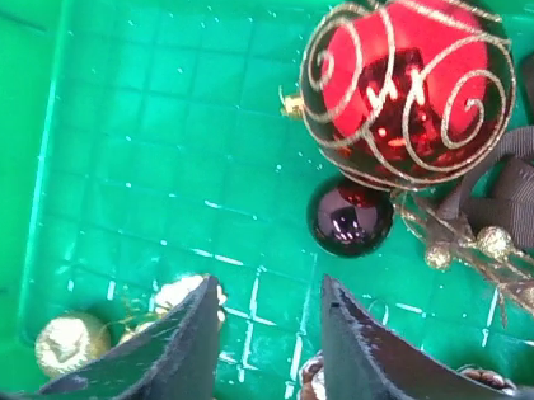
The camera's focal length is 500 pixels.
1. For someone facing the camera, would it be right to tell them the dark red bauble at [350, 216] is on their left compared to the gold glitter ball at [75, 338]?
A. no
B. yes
B
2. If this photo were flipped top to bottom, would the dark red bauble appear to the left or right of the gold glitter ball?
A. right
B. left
A
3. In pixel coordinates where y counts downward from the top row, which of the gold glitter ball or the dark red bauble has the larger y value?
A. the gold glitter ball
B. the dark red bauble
A
